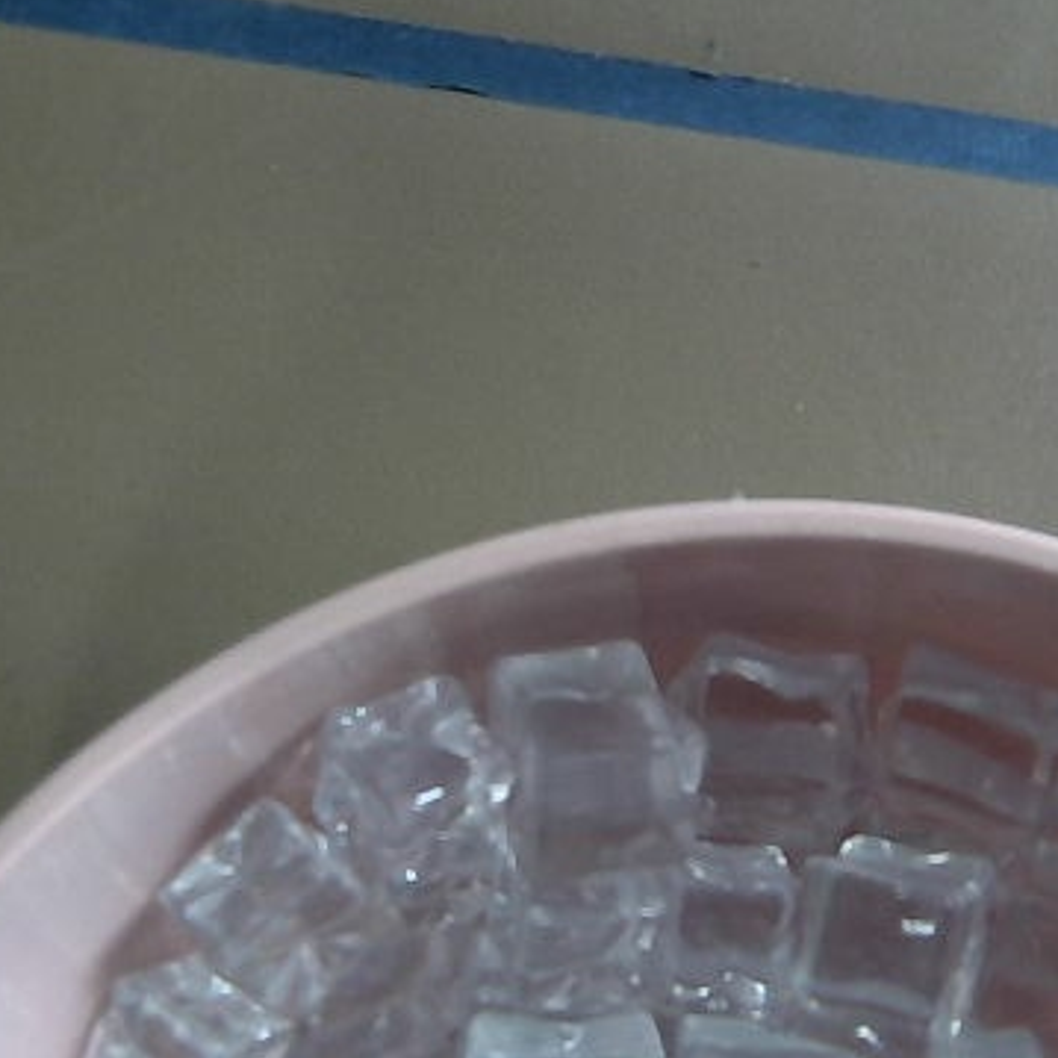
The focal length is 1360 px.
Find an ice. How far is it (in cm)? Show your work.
Pixel: (788, 717)
Edge pixels: (757, 844), (774, 650)
Size in the image = √((774 - 757)² + (844 - 650)²) = 195 px
True size ≈ 2.5 cm
Distance = focal length · true size / size in the image = 1360 · 2.5 / 195 = 17.4 cm
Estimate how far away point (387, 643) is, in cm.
14.2
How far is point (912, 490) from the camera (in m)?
0.23
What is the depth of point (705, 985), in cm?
17.2
